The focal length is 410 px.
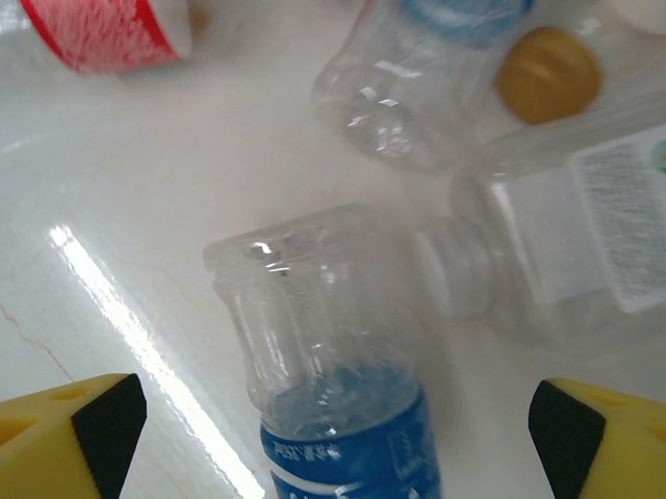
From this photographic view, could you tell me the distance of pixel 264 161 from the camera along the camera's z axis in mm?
196

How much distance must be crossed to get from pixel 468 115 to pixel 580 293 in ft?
0.326

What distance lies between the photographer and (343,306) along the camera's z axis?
0.192 meters

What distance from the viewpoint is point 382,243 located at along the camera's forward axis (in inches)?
7.64

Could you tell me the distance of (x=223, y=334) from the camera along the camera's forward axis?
0.190 m

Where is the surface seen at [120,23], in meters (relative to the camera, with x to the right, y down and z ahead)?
(-0.078, -0.084, 0.151)

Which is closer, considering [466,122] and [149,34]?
[149,34]

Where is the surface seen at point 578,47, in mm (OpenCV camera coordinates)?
(96, -79, 157)

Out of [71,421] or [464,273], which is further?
[464,273]

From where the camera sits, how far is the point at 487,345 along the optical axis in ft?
0.627

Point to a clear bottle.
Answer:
[583,229]

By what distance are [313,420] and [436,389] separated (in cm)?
7.5

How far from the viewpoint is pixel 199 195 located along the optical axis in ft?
0.637

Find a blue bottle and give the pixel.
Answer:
(338, 417)

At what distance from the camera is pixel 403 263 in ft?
0.635

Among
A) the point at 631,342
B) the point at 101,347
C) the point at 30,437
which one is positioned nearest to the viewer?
the point at 30,437

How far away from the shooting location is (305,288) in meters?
0.192

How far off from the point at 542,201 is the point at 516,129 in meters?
0.067

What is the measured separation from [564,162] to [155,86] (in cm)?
18.4
